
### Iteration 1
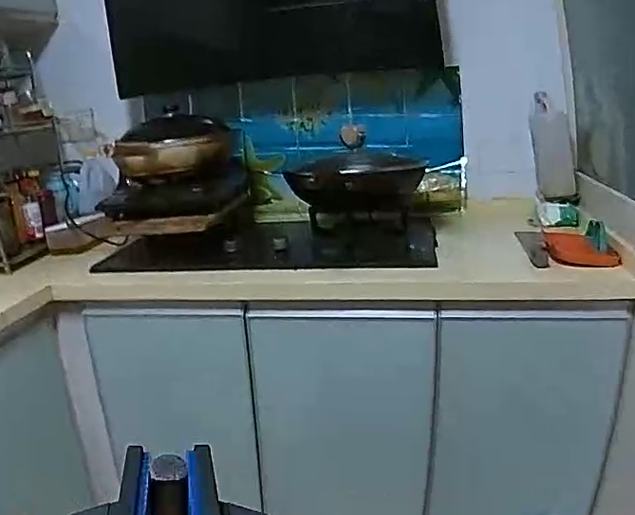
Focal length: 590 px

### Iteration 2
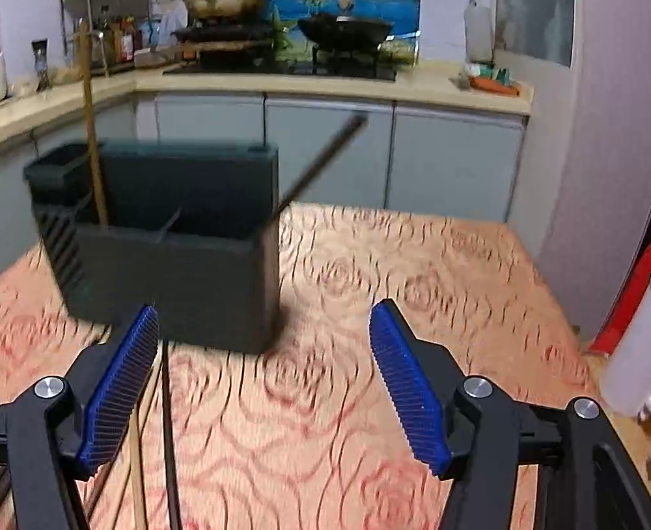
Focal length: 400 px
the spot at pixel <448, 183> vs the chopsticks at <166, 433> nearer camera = the chopsticks at <166, 433>
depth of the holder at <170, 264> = 28cm
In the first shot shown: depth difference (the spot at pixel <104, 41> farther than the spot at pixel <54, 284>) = 40cm
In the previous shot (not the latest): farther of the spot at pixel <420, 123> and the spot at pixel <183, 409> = the spot at pixel <420, 123>
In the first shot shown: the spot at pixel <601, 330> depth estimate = 98cm
